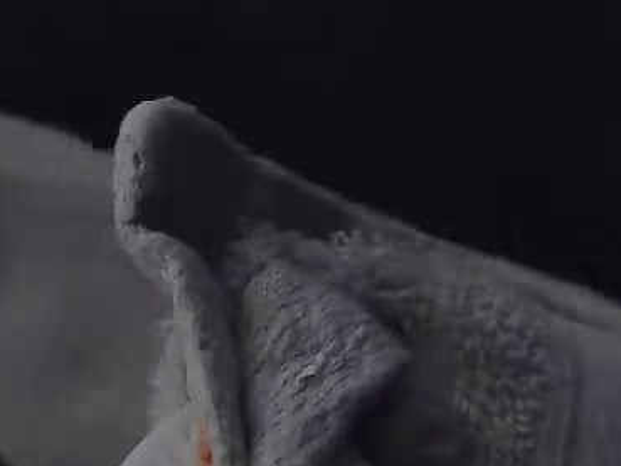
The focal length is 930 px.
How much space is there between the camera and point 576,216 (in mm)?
206

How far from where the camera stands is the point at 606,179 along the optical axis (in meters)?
0.20

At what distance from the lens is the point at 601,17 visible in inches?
8.60

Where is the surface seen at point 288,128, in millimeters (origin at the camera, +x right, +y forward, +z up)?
(-6, 247, 28)

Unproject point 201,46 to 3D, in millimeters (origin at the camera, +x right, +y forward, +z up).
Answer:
(-31, 267, 55)

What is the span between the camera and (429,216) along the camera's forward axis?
8.71 inches

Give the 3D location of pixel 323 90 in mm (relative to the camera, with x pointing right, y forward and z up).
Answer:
(4, 246, 38)

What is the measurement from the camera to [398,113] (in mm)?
235

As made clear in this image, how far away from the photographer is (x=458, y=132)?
8.91 inches

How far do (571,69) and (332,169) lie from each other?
6.7 cm

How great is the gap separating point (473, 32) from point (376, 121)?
36 mm

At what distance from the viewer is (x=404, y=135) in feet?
0.76

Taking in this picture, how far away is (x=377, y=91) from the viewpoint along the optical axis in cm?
23.9

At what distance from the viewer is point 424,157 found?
0.747 feet

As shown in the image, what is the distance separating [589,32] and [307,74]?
0.08 m
